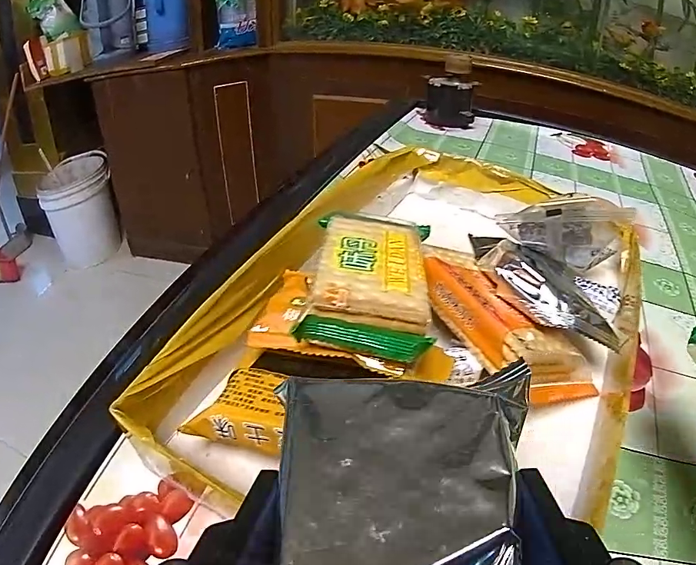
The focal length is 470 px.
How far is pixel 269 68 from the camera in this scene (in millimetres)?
1301

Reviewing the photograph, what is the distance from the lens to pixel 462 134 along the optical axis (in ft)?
1.756

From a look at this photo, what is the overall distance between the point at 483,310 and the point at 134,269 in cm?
166.5

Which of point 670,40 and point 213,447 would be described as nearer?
point 213,447

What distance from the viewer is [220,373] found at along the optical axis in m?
0.224

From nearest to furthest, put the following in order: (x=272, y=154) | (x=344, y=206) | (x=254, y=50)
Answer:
(x=344, y=206) < (x=254, y=50) < (x=272, y=154)

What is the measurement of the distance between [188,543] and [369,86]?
4.148ft

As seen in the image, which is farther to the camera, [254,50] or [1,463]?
[254,50]

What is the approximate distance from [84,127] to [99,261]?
0.576 m

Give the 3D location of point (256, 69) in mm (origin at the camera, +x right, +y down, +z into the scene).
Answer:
(-279, -636, 1293)

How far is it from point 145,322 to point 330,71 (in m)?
1.157

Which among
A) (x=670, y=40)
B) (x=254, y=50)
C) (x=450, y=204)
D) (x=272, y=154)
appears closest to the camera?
(x=450, y=204)

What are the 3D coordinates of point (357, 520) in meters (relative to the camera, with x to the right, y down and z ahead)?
(0.001, 0.050, 0.092)

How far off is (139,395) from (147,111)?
1.391 m

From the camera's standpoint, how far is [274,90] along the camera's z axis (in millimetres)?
1336

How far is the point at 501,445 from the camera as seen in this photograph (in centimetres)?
10.3

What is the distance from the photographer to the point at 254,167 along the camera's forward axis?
147.9 centimetres

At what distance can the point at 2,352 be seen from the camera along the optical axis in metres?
1.321

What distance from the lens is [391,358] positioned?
176mm

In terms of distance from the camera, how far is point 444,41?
1141 mm

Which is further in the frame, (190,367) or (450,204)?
(450,204)

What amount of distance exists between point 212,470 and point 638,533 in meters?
0.191

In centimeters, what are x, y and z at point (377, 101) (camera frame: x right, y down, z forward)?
(7.1, -50.7, 125.8)
